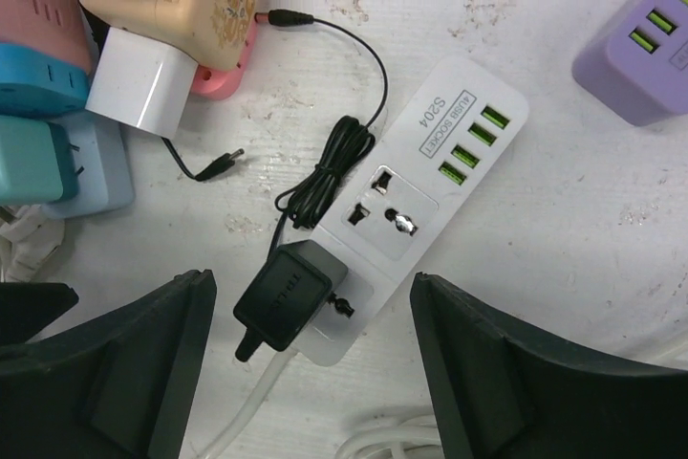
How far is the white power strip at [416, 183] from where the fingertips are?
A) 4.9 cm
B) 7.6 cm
B
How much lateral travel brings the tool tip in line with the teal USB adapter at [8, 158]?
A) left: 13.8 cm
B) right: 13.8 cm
A
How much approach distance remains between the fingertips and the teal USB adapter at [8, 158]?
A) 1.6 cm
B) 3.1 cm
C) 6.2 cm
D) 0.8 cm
C
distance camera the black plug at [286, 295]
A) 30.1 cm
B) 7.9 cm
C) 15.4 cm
C
